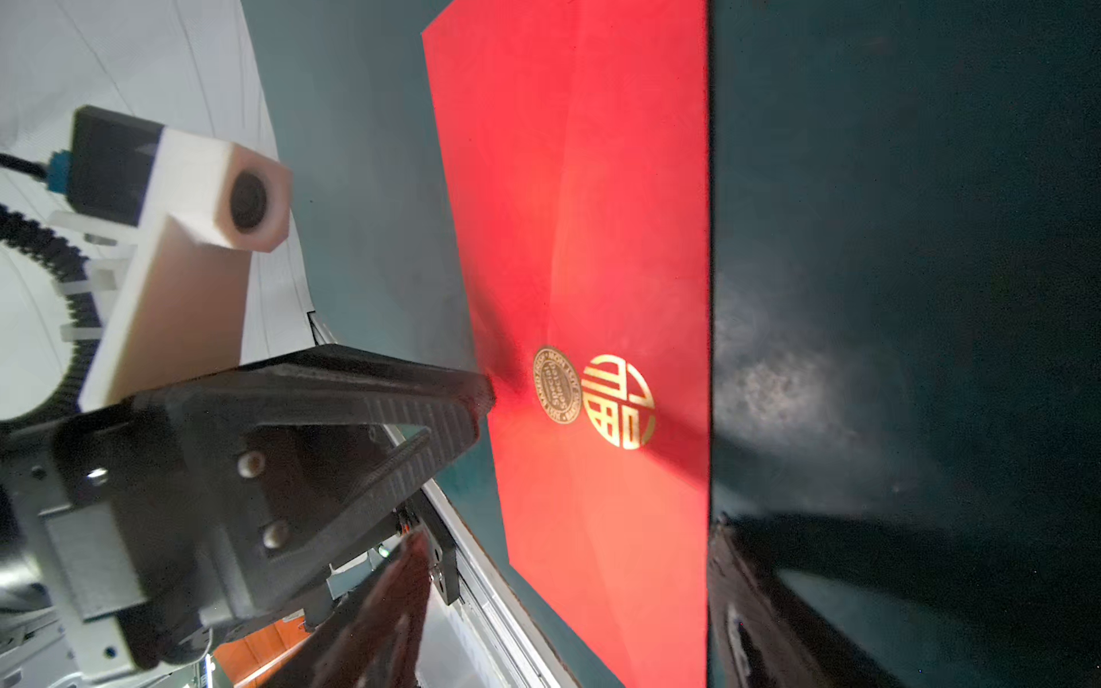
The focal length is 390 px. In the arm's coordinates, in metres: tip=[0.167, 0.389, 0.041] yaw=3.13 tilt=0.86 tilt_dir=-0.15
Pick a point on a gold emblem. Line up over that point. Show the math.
Gold emblem: pixel (617, 399)
Spot straight below the gripper: (639, 498)
Offset right in the picture ≈ -0.009 m
Offset up in the picture ≈ 0.027 m
Picture right, in the arm's axes = (cos(yaw), sin(yaw)) = (cos(3.13), sin(3.13)) = (-1.000, 0.012)
Picture up, in the arm's axes = (-sin(yaw), cos(yaw)) = (-0.012, -1.000)
Move = offset right × picture right + offset up × picture up = -0.009 × (-1.000, 0.012) + 0.027 × (-0.012, -1.000) = (0.009, -0.027) m
Goal = tip + move = (0.167, 0.389) + (0.009, -0.027) = (0.176, 0.362) m
Distance to move = √(0.009² + (-0.027)²) = 0.028 m
Lined up already (within 0.02 m)? 0.028 ≥ 0.02, so no
